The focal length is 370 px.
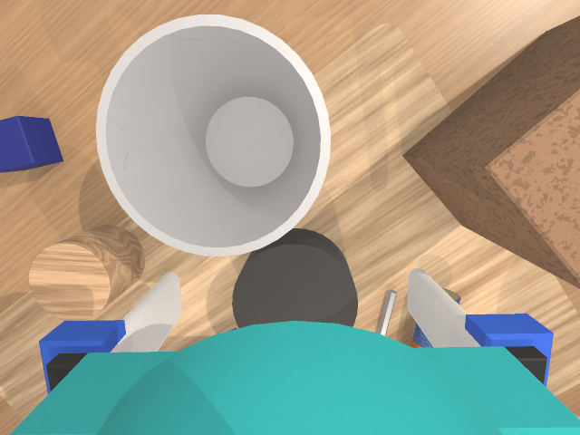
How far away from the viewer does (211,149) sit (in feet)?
0.607

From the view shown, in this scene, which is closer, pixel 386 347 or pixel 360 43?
pixel 386 347

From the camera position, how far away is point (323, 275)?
0.167m

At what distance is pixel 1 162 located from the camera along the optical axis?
0.173 metres

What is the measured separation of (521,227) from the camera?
0.364 feet

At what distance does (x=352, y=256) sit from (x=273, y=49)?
0.393 feet

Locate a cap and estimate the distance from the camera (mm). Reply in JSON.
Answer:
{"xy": [295, 283], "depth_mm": 168}

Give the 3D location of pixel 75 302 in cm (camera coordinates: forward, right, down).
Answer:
(16.8, -9.8, 3.9)

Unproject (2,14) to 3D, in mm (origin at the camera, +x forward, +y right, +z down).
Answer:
(181, -141, -99)

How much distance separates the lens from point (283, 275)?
0.551 ft

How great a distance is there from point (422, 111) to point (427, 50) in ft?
0.092

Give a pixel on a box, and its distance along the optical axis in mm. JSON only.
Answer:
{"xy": [517, 156], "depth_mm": 97}

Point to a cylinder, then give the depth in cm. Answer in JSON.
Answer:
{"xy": [86, 272], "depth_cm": 16.5}

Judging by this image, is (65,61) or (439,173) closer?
(439,173)

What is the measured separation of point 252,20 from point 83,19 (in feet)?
0.271

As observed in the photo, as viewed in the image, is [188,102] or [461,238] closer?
[188,102]

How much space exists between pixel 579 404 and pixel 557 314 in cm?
5.9

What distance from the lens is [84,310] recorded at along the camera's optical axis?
0.168 meters

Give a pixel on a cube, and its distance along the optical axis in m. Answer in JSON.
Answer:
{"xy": [27, 144], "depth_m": 0.171}

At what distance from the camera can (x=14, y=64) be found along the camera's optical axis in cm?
18.5

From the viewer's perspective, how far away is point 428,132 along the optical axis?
0.599ft

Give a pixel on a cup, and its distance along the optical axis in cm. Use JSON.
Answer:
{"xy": [213, 135], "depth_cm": 18.3}
